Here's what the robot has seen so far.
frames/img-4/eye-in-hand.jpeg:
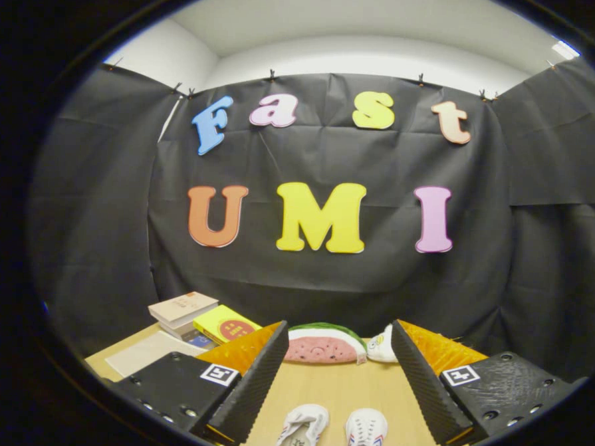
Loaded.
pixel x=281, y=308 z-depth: 83 centimetres
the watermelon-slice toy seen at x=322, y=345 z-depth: 50 centimetres
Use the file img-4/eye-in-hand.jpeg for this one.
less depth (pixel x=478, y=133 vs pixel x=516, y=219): Pixel x=516, y=219
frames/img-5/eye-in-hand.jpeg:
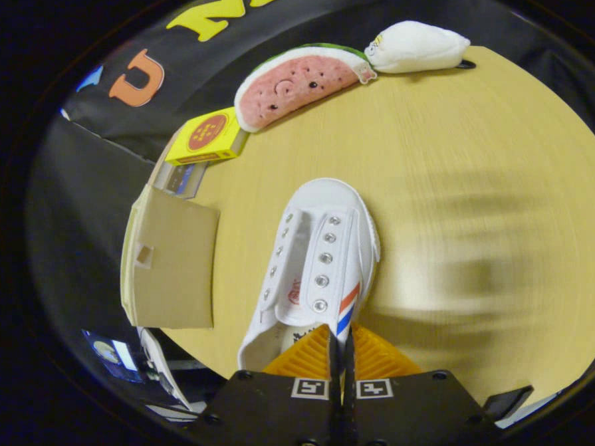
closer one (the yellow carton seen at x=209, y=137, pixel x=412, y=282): Pixel x=412, y=282
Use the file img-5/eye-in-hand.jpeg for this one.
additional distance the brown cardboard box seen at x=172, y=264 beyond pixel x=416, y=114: 9 centimetres
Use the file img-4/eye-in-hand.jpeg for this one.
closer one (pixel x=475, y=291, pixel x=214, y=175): Pixel x=475, y=291
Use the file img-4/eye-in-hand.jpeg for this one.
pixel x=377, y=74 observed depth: 82 centimetres
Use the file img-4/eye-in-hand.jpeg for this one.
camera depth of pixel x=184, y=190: 100 centimetres
